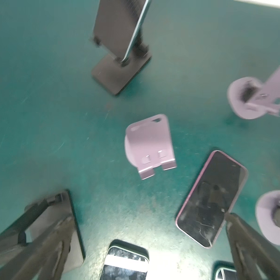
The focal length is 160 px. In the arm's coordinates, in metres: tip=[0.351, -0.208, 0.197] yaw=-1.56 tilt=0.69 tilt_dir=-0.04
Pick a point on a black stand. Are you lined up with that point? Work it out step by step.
Black stand: at (121, 72)
Spot straight below the gripper: (141, 190)
Gap right in the image ≈ -0.043 m
Gap up in the image ≈ 0.211 m
Image right, in the arm's axes = (cos(yaw), sin(yaw)) = (cos(-1.56), sin(-1.56)) = (0.011, -1.000)
Image up, in the arm's axes = (-sin(yaw), cos(yaw)) = (1.000, 0.011)
Move = gap right × image right + gap up × image up = -0.043 × (0.011, -1.000) + 0.211 × (1.000, 0.011) = (0.211, 0.045) m
Target = tip + move = (0.351, -0.208) + (0.211, 0.045) = (0.562, -0.163) m
Distance to move = √(0.211² + 0.045²) = 0.216 m
Lined up (within 0.02 m)? 0.216 ≥ 0.02, so no
